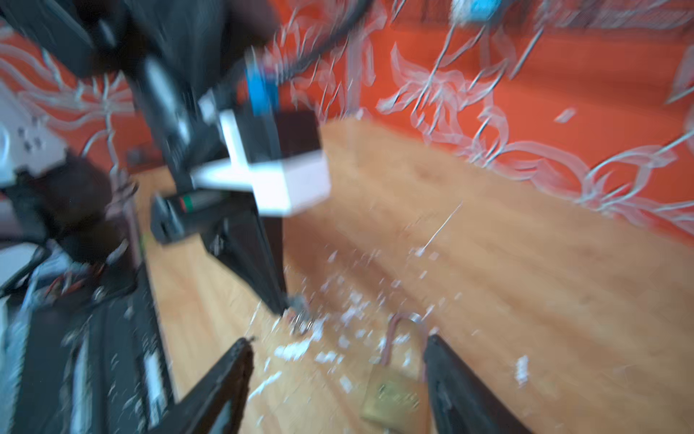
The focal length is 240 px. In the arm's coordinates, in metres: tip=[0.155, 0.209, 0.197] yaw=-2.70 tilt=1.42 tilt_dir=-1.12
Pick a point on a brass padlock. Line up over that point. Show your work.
Brass padlock: at (396, 401)
Spot straight below the gripper: below the picture
Error right in the picture ≈ 0.052 m
Error up in the picture ≈ 0.041 m
Picture right, in the arm's axes = (cos(yaw), sin(yaw)) = (cos(-2.70), sin(-2.70)) = (-0.904, -0.427)
Picture up, in the arm's axes = (-sin(yaw), cos(yaw)) = (0.427, -0.904)
Move = error right × picture right + error up × picture up = 0.052 × (-0.904, -0.427) + 0.041 × (0.427, -0.904) = (-0.030, -0.059) m
Goal = tip + move = (0.155, 0.209) + (-0.030, -0.059) = (0.125, 0.150) m
Length of the move = √((-0.030)² + (-0.059)²) = 0.066 m
Lined up before the move (within 0.02 m)? 0.066 ≥ 0.02, so no
